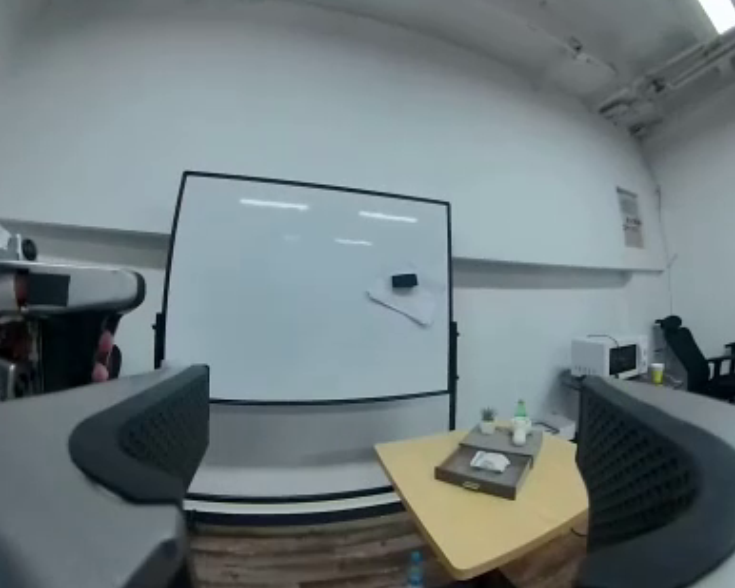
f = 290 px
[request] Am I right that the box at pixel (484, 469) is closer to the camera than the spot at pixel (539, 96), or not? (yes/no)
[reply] yes
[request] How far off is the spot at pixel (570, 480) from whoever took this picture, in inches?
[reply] 24.8
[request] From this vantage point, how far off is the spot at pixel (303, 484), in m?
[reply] 1.392
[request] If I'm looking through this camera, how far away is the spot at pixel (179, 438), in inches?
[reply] 3.9
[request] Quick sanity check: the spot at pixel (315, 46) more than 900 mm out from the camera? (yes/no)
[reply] yes
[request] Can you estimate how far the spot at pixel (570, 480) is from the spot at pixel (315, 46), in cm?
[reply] 230.8
